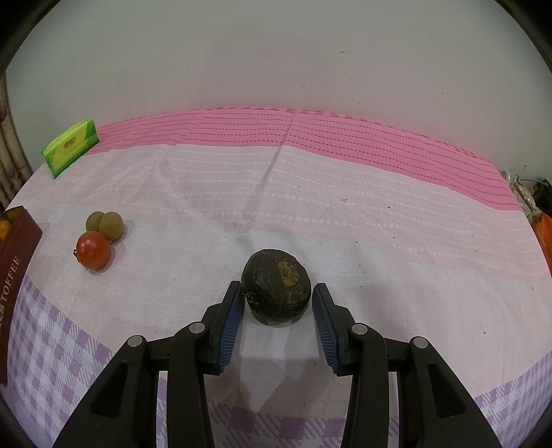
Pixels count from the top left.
Distance of the point at (139,322) from the lens, in centimetres?

10.7 cm.

Give me the range from the camera to the dark round fruit at (276,275). Use centimetres.

10.4 cm.

What distance is the point at (401,195) from the camera at, in centimetres?

19.2 cm.

Depth reading at the point at (345,316), in centimetres?

8.3 cm.

